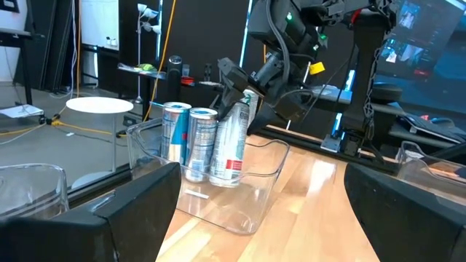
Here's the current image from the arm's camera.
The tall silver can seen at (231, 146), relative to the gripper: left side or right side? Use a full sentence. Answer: Relative to the end effector, the tall silver can seen at (231, 146) falls on the left.
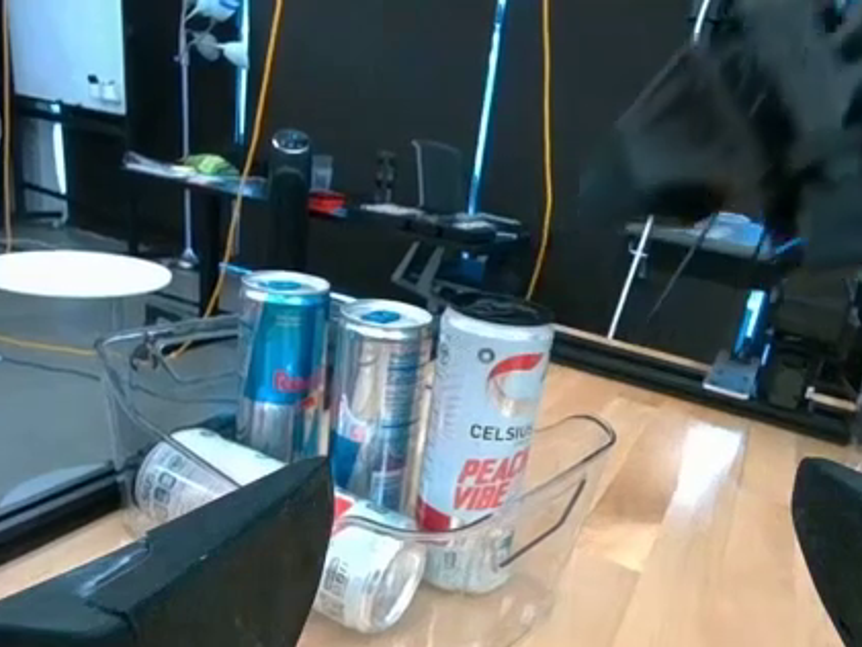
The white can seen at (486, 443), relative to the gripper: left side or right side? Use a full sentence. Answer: Relative to the end effector, the white can seen at (486, 443) falls on the left.
